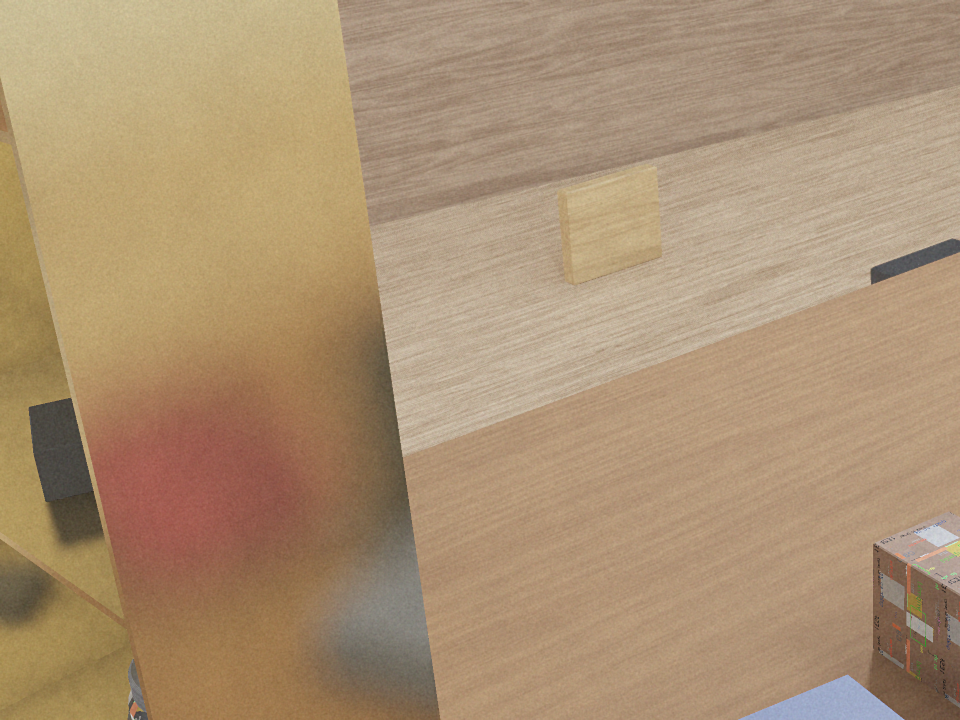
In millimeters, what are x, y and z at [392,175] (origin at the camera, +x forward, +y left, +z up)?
(4263, 243, 513)

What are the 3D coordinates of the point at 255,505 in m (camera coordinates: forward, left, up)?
(0.724, 0.106, -0.069)

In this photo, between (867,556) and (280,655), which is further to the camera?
(867,556)

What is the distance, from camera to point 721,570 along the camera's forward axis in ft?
3.641

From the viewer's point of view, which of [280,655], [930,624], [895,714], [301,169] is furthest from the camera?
[930,624]

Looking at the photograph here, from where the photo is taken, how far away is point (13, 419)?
0.913m

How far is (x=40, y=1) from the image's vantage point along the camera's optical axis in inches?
23.35

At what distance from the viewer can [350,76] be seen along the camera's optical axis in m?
4.117

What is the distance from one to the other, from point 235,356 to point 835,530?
0.599 meters

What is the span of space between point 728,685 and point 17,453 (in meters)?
0.465

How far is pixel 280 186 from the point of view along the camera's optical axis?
689 mm

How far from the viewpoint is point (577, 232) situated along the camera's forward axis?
366.3cm

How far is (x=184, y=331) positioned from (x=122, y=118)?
99mm

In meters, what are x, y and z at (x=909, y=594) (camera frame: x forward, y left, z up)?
(0.953, -0.267, -0.146)

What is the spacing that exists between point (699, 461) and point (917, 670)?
12.97 inches

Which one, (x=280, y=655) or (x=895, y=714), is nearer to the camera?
(x=280, y=655)

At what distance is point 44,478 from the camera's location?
80.5cm

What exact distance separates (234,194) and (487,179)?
147.25 inches

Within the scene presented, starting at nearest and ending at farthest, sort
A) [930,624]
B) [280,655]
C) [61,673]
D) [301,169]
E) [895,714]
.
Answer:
1. [301,169]
2. [280,655]
3. [895,714]
4. [930,624]
5. [61,673]

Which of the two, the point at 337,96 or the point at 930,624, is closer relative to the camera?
the point at 337,96

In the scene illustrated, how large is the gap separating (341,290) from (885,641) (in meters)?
0.471

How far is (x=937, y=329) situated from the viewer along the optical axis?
1448 millimetres

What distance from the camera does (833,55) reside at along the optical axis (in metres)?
4.718
